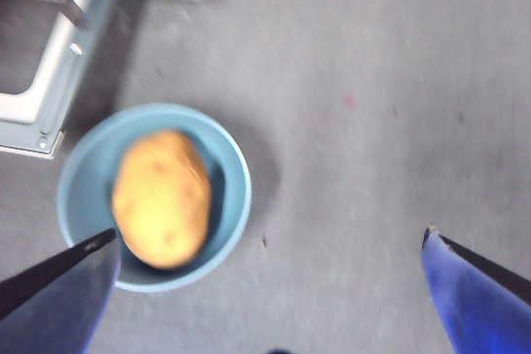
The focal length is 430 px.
Would cropping away the left half of this picture keep the part of the blue bowl at (92, 167) in view?
no
Which direction, left or right, would a camera pan that heads away from the potato?
right
